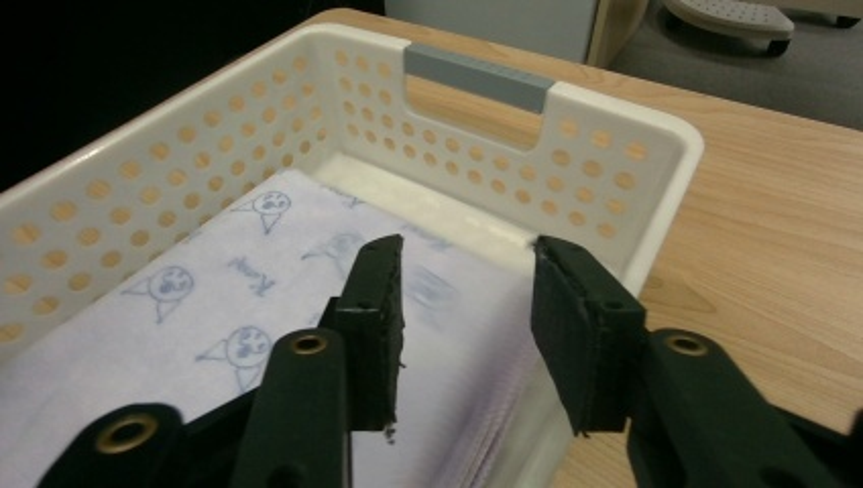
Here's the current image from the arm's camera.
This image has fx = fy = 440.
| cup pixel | not found |
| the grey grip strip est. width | 1.6 cm |
